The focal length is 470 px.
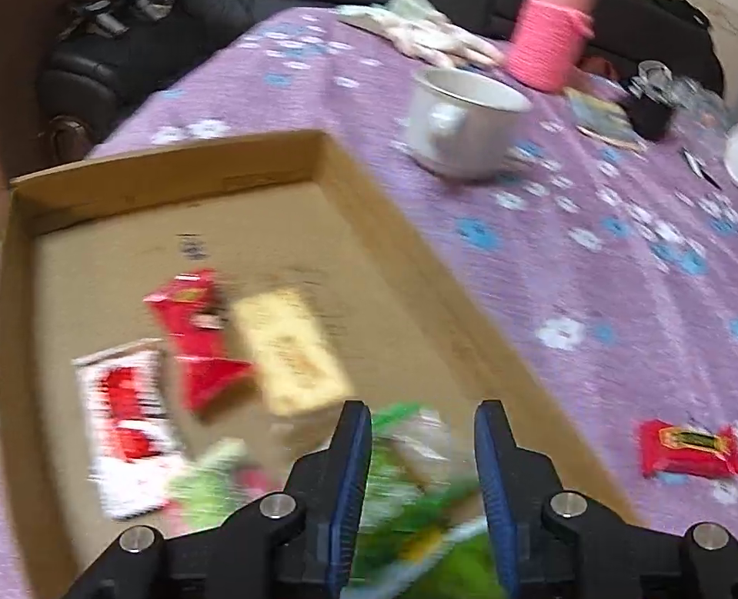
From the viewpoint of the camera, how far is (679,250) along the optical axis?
0.329 meters

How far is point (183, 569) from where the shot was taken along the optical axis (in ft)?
0.244

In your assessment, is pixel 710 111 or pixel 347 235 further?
pixel 710 111

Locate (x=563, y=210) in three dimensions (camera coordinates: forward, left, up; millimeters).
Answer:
(335, -148, 68)

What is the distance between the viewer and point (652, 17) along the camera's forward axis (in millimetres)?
1136

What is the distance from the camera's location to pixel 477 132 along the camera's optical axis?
0.992 ft

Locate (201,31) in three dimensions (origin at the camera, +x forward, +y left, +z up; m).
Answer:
(1.241, 0.547, 0.824)

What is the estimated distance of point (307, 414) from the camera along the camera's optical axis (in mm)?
188

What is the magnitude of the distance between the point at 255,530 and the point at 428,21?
611 millimetres

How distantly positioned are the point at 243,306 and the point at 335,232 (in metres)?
0.087

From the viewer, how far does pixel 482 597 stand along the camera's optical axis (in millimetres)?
130

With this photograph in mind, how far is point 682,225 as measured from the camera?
35.8cm

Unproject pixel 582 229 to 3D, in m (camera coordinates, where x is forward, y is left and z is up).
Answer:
(0.324, -0.158, 0.052)

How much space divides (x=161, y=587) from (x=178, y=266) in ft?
0.640

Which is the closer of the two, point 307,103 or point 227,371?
point 227,371

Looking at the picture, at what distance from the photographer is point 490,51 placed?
51.9 centimetres

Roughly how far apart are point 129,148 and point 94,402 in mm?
211

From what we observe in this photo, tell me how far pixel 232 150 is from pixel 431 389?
18.1 cm

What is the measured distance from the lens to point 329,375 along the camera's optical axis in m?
0.201

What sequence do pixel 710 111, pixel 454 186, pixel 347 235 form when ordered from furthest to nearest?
pixel 710 111
pixel 454 186
pixel 347 235

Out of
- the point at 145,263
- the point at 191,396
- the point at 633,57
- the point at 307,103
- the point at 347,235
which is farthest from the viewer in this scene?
the point at 633,57

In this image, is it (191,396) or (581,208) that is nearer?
(191,396)

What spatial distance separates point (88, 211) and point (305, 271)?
139 mm
